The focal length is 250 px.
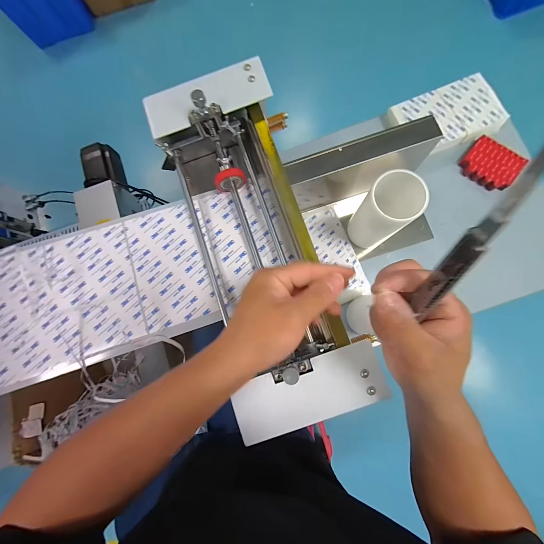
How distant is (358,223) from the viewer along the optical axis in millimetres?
505

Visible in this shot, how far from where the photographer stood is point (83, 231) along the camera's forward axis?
40.7 cm

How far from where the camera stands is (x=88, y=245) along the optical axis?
0.401 metres

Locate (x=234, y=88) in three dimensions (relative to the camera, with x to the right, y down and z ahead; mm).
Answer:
(-53, -264, 360)

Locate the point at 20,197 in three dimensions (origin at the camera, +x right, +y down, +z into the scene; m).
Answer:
(-1.114, -0.331, 1.110)

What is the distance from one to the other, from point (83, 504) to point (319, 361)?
24.9cm

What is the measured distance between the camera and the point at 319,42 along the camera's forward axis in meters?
1.526

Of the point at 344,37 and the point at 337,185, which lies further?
the point at 344,37

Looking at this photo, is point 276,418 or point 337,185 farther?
point 337,185

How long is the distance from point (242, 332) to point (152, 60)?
212.9 centimetres

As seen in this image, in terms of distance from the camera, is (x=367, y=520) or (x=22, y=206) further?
(x=22, y=206)

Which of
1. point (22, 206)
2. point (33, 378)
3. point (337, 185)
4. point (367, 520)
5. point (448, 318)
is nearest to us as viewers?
point (448, 318)

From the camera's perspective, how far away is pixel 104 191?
63.8 centimetres

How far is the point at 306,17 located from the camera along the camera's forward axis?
1467 mm

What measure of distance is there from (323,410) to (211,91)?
44.7 cm

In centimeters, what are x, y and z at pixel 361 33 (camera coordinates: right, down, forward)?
(52.7, -139.8, 146.9)

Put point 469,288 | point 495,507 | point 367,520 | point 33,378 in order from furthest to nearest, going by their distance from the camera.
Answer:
point 469,288 > point 33,378 > point 367,520 > point 495,507

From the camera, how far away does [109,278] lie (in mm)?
392

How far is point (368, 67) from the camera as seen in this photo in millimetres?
1569

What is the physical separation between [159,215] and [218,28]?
1.857 metres

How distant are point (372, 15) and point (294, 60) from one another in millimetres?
473

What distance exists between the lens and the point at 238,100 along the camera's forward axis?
0.365m

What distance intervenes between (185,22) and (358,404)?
85.97 inches
